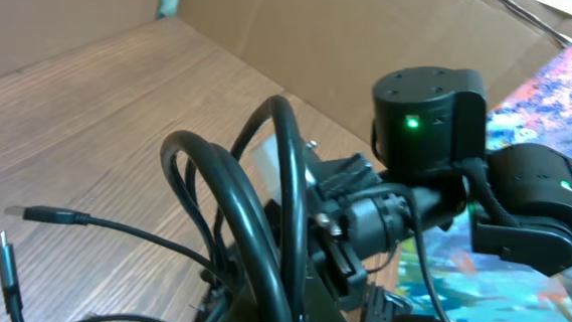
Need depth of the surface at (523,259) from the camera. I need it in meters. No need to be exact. 0.21
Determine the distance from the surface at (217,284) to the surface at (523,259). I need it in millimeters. 207
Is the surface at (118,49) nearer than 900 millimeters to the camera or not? yep
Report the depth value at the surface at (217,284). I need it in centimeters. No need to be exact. 23
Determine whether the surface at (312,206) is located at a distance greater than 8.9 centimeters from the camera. yep
